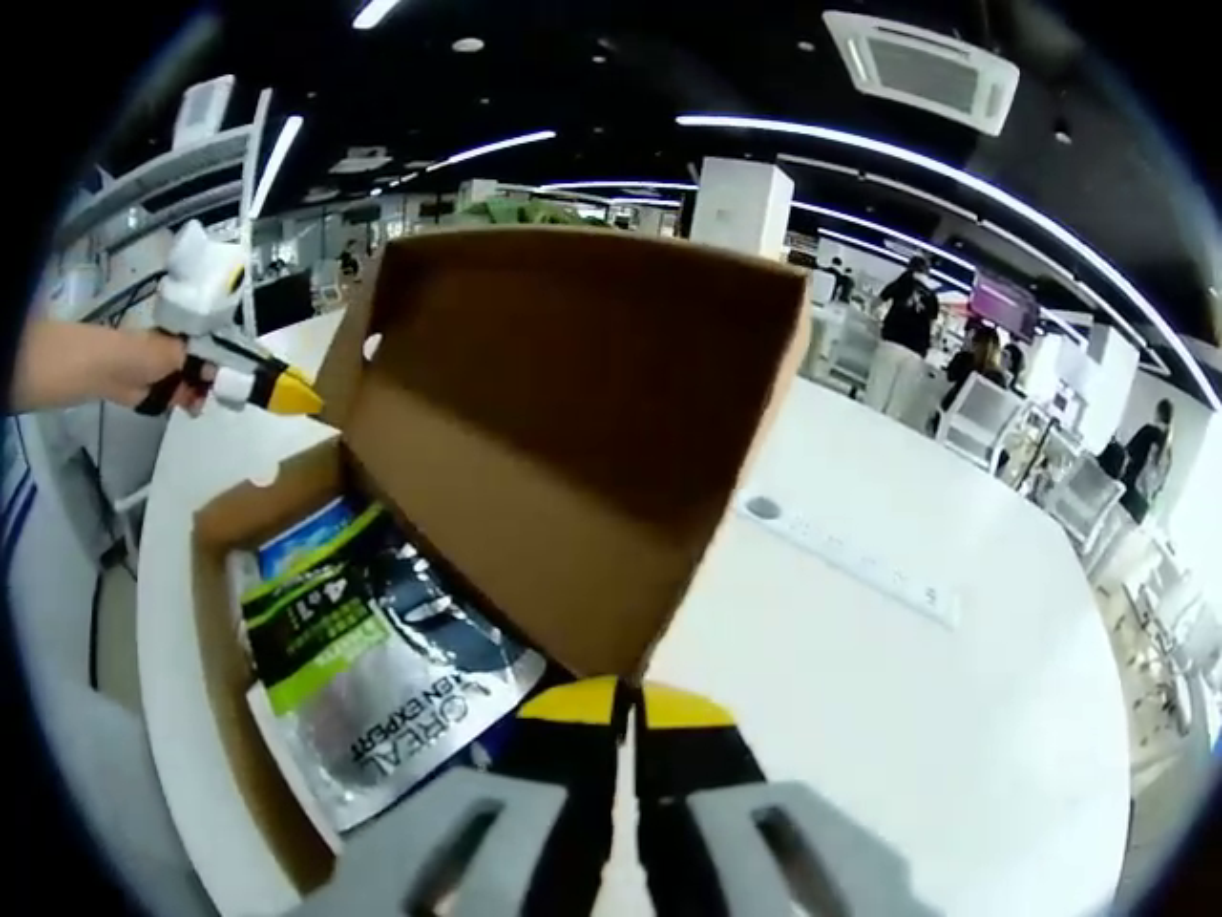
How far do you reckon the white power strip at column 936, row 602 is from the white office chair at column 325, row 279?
591.3 centimeters

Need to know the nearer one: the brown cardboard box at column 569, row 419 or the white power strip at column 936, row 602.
The brown cardboard box

